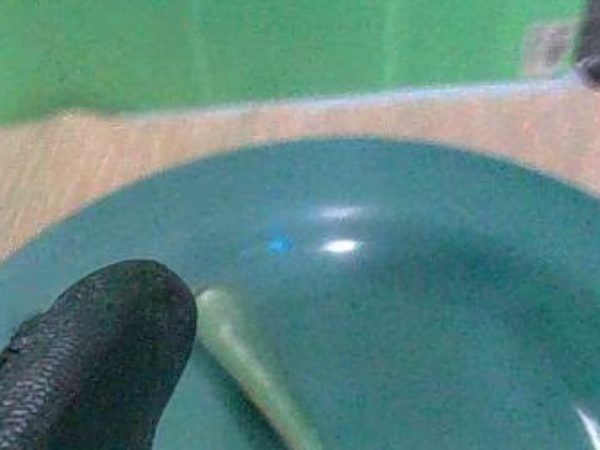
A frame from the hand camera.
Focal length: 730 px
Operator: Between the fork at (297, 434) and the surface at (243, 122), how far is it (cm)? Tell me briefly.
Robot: ~16.7 centimeters
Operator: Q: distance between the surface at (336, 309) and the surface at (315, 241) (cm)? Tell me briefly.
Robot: Around 2.6 centimeters, point to point.
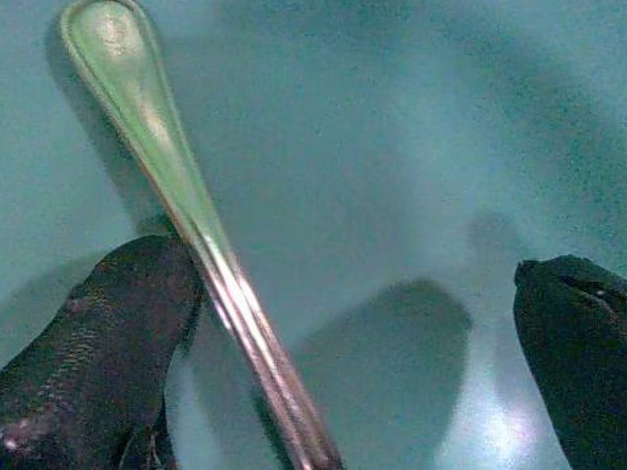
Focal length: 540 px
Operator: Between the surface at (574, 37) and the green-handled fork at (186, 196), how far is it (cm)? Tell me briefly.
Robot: ~9.0 centimeters
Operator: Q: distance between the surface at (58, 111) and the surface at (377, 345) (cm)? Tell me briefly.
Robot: Around 7.9 centimeters, point to point.
